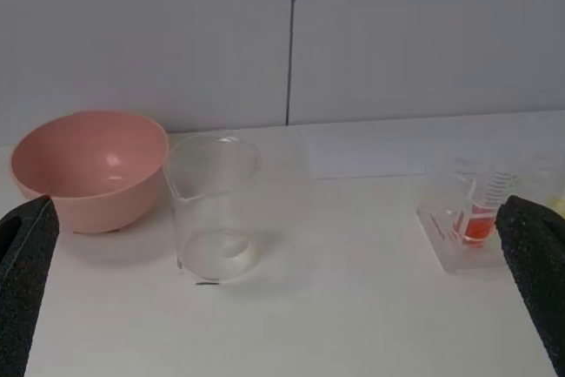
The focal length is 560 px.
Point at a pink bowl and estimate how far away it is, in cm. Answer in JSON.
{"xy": [90, 165], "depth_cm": 58.3}
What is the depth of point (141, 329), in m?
0.457
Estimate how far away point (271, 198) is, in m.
0.564
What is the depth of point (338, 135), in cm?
63.0
